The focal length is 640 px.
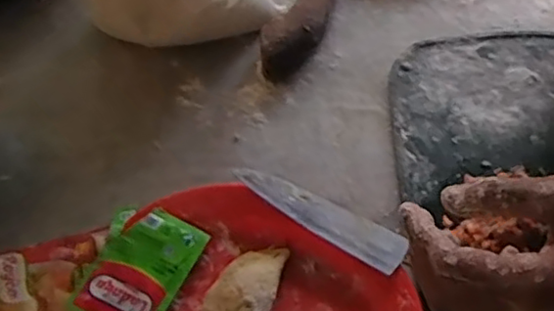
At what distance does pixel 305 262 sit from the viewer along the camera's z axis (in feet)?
1.566

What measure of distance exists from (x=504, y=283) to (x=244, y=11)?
1.194 feet

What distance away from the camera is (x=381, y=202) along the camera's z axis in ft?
1.633

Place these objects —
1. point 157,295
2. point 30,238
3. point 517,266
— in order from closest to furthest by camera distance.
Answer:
1. point 517,266
2. point 157,295
3. point 30,238

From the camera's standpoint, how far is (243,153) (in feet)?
1.767

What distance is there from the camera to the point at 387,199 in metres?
0.498

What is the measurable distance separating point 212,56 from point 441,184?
236mm

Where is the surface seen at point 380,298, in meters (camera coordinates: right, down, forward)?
(0.073, 0.102, 0.452)

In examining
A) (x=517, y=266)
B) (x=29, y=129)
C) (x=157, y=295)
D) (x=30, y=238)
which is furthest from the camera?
(x=29, y=129)

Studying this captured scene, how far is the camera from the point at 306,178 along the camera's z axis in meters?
0.519

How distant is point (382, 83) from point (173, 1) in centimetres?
18.7

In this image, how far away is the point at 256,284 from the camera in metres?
0.459

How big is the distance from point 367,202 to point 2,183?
0.299 metres

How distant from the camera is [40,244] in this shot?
512 mm

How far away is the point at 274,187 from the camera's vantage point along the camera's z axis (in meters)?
0.488

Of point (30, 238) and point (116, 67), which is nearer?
point (30, 238)

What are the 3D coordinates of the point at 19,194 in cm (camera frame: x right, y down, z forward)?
(-20.8, 3.2, 54.3)

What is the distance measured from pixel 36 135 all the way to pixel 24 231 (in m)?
0.089

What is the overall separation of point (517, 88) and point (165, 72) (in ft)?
1.010

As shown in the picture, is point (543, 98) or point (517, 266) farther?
point (543, 98)

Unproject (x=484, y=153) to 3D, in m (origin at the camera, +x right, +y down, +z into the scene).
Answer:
(0.167, -0.002, 0.507)

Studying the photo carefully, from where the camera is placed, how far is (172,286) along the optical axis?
469 millimetres

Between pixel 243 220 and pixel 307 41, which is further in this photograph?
pixel 307 41
